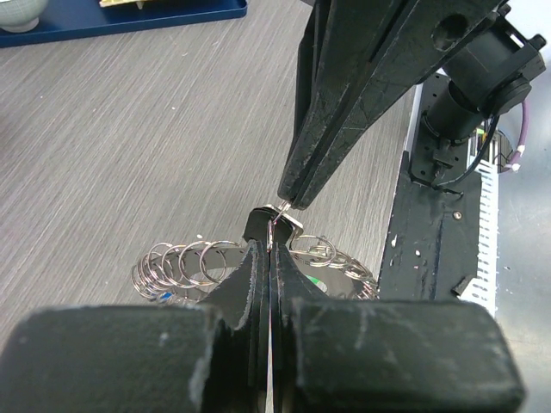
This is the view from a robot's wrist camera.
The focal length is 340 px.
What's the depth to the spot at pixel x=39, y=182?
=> Approximately 13.6 inches.
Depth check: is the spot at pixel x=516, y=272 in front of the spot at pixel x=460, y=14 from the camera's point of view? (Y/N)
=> N.
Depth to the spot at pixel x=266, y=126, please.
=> Approximately 16.5 inches.
